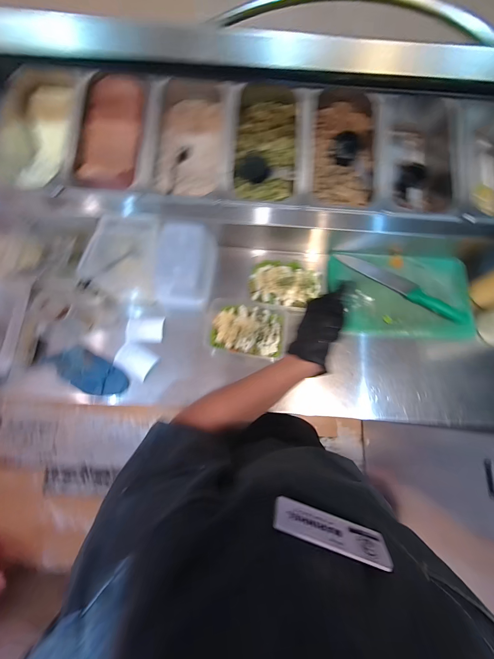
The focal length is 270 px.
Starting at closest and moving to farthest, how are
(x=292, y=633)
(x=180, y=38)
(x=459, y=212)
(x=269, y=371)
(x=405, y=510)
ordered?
(x=292, y=633) → (x=269, y=371) → (x=180, y=38) → (x=459, y=212) → (x=405, y=510)

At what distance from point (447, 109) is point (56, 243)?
910mm

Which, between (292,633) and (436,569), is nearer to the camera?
(292,633)

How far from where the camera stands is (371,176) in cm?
58.2

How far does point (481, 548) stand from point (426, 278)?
64.1cm

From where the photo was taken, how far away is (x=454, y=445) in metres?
0.703

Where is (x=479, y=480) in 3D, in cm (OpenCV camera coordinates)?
(55.4, 35.8, 63.8)

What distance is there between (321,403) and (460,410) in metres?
0.291

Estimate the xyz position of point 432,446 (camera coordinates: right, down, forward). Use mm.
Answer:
(531, 336, 769)

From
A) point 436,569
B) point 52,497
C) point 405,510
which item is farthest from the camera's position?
point 52,497

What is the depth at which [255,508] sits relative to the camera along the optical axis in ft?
0.592

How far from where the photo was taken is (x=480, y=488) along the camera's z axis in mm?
637

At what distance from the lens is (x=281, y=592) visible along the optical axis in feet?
0.486

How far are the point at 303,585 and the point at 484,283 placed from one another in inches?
28.13

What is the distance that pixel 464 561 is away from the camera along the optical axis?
66.2cm

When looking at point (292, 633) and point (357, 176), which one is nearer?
point (292, 633)

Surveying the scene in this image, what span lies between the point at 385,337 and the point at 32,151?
0.956 meters

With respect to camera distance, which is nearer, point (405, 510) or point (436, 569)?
point (436, 569)

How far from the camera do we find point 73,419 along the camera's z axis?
1.220 m

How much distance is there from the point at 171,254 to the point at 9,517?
1.395 m

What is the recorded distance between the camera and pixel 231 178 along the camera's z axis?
22.65 inches

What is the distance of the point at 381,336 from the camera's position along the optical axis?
595 millimetres

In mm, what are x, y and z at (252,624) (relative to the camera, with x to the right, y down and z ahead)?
(3, 147, 134)
